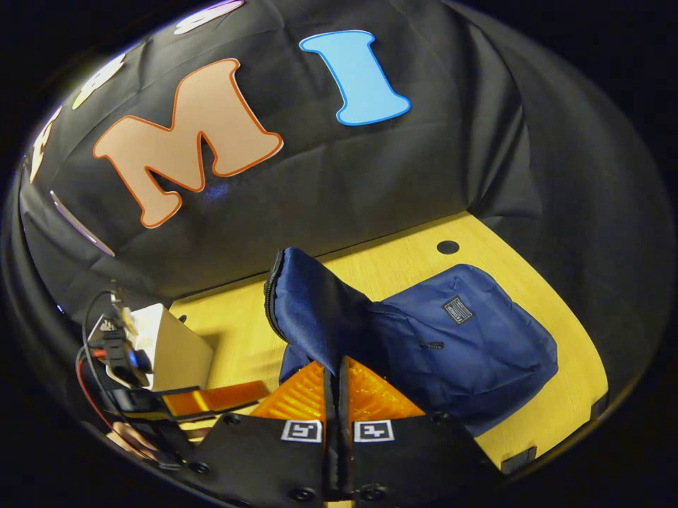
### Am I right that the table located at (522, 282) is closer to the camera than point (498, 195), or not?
yes

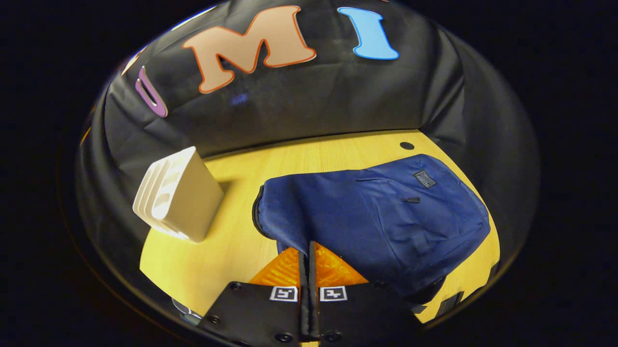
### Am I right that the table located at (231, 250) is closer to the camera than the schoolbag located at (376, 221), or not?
no

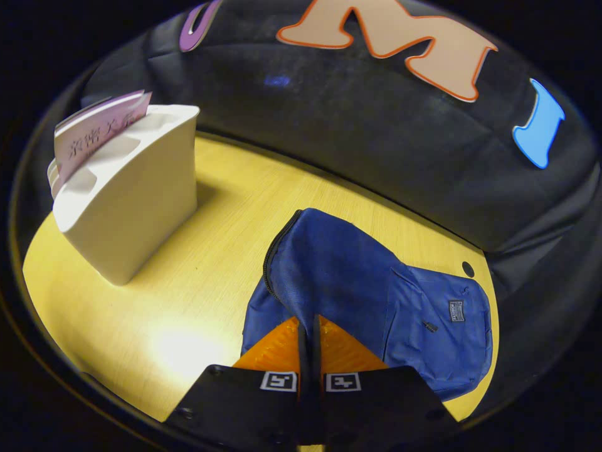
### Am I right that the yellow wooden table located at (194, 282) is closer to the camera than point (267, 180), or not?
yes

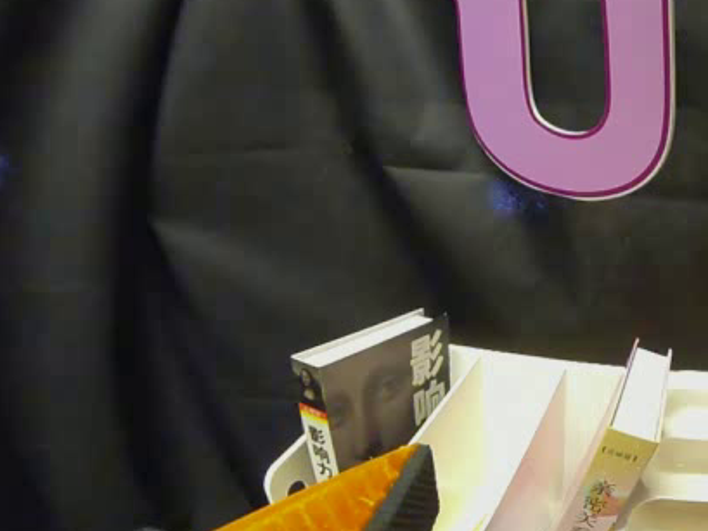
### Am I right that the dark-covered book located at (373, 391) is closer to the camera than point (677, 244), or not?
yes

